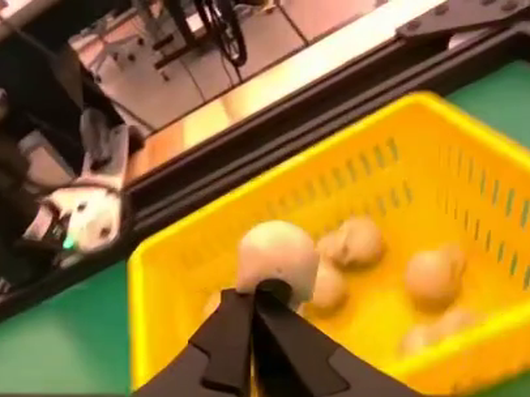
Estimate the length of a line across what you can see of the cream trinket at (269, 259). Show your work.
Actual size ~ 2.0 cm
Opposite edges: (237, 251), (316, 271)
Size in pixels = sqrt((316 - 237)**2 + (271 - 251)**2) = 81 px
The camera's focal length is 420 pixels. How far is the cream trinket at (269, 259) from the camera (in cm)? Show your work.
Distance = focal length * actual size / size in pixels = 420 * 2.0 / 81 = 10.4 cm
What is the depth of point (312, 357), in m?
0.07
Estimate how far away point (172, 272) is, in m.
0.21
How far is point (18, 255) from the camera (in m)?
0.31
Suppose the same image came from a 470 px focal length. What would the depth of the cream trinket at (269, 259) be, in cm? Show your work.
Distance = focal length * actual size / size in pixels = 470 * 2.0 / 81 = 11.6 cm
